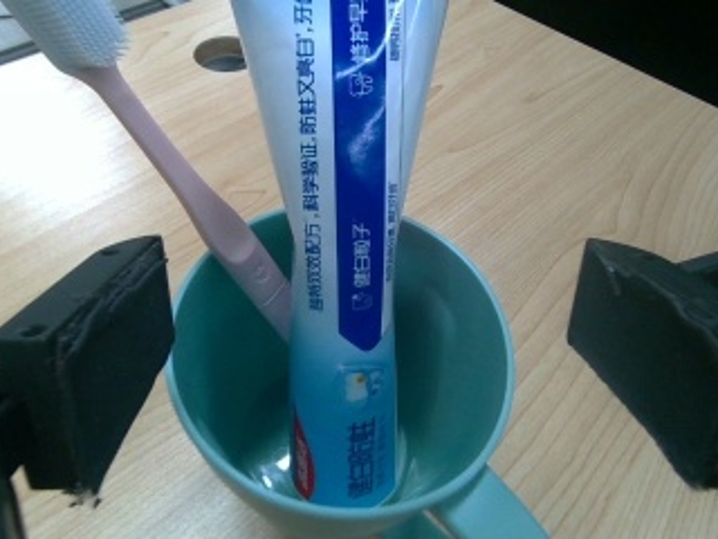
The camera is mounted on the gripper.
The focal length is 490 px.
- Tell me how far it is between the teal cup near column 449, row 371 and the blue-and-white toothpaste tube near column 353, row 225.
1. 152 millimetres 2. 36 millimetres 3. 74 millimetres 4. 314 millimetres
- 3
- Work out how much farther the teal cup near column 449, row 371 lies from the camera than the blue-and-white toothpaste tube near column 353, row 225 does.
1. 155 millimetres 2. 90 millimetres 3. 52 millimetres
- 3
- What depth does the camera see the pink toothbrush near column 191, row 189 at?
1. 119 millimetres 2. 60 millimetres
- 1
